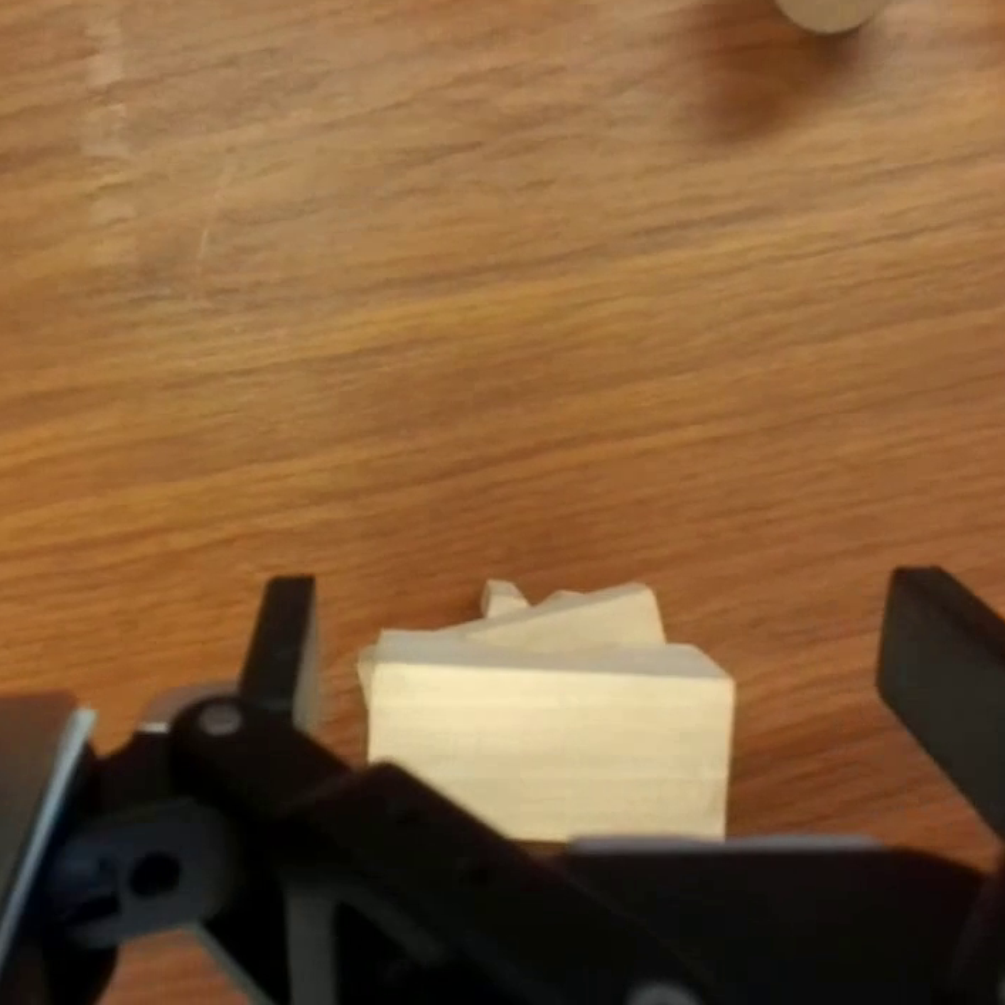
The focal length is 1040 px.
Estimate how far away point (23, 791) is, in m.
0.100
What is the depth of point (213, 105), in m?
0.246
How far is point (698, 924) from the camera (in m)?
0.084
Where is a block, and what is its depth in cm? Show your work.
Position in the image: (572, 739)
Edges: (369, 730), (729, 748)
Size in pixels = sqrt((729 - 369)**2 + (748 - 730)**2) = 360 px
True size ~ 6.3 cm
Distance = focal length * true size / size in pixels = 1040 * 6.3 / 360 = 18.2 cm
